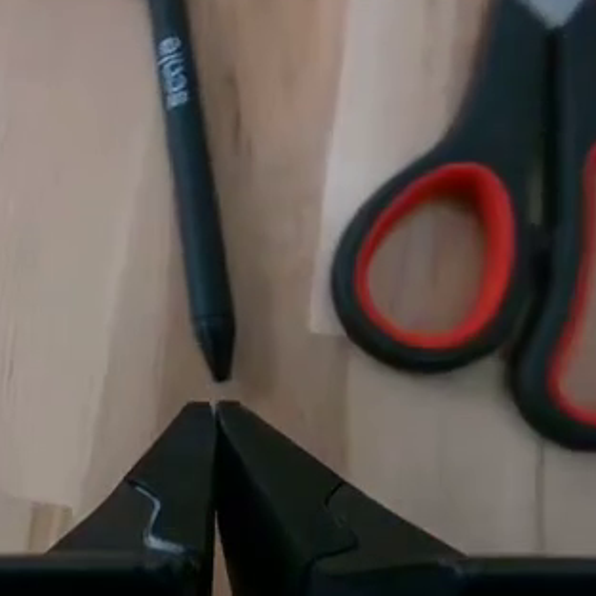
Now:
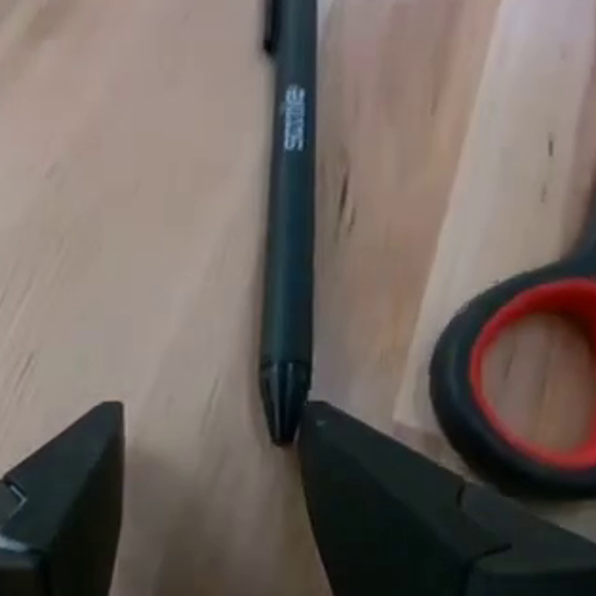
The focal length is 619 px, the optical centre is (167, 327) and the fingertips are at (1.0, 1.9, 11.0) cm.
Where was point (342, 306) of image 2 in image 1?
[252, 238]
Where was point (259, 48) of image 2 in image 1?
out of view
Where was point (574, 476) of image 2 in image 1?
[455, 351]
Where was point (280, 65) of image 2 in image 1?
[153, 2]
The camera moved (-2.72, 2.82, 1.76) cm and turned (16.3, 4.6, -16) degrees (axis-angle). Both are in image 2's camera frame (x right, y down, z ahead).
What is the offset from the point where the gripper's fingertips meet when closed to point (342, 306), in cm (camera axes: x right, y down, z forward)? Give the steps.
In image 1: (252, 238)
Lens distortion: small
Corrected for the turn = (252, 238) rotated by (-16.3, -4.6, 16) degrees = (199, 433)
Disparity in x = 199 - 342 = -143 px
Pixels from centre = 199 - 167 = 32 px
Depth = (focal length * move right - pixels from centre * move ahead) / disparity = (619 * (-2.72) - 32 * 1.76) / (-143) = (-1683.68 - 56.32) / (-143) = -1740 / (-143) = 12.2 cm
Right of the camera = (x - centre x) * depth / focal length = (342 - 167) * 12.2 / 619 = 3.4 cm
Down from the camera = (y - centre y) * depth / focal length = (306 - 327) * 12.2 / 619 = -0.4 cm
Offset = (right, down, depth) - fingertips = (3.4, -0.4, 12.2) - (1.0, 1.9, 11.0) = (2.4, -2.3, 1.2) cm
Between the fingers? no
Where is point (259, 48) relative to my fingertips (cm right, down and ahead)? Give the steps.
In image 1: out of view, so can't triangulate
Estimated depth: about 15.2 cm
Right of the camera = (x - centre x) * depth / focal length = (259 - 167) * 15.2 / 619 = 2.3 cm
Down from the camera = (y - centre y) * depth / focal length = (48 - 327) * 15.2 / 619 = -6.9 cm
Offset = (right, down, depth) - fingertips = (2.3, -6.9, 15.2) - (1.0, 1.9, 11.0) = (1.3, -8.8, 4.2) cm
Between the fingers? no
